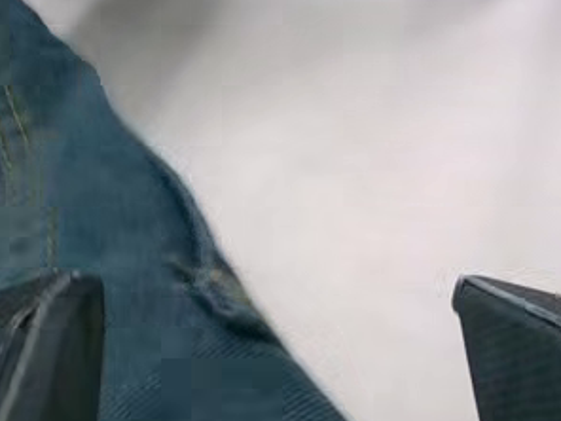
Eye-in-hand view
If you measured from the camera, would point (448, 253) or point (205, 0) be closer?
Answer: Point (448, 253).
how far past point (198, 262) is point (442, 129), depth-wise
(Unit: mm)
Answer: 38 mm.
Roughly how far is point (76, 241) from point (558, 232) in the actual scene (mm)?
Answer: 104 mm.
